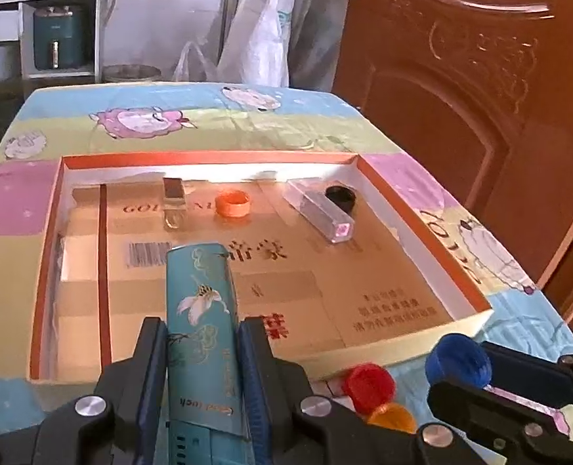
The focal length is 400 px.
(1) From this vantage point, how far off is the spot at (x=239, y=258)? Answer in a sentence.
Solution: The camera is separated from the spot at (x=239, y=258) by 0.290 metres.
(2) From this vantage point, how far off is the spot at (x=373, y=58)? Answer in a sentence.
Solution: The camera is separated from the spot at (x=373, y=58) by 0.974 metres.
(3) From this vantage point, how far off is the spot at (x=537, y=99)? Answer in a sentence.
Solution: The camera is separated from the spot at (x=537, y=99) by 0.566 metres.
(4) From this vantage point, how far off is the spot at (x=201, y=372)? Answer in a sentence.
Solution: The camera is separated from the spot at (x=201, y=372) by 0.111 metres.
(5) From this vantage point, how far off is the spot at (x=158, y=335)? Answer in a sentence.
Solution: The camera is separated from the spot at (x=158, y=335) by 0.107 metres.
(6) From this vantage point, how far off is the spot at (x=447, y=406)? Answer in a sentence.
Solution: The camera is separated from the spot at (x=447, y=406) by 0.139 metres.
